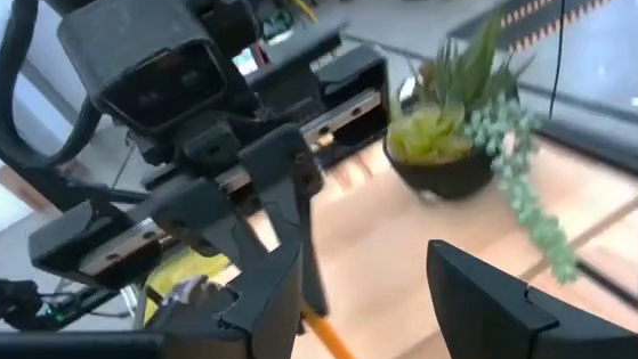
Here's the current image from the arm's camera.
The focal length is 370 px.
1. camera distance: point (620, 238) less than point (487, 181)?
nope
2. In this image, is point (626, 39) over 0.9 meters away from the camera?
yep
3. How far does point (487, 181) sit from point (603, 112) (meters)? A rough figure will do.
2.0 meters
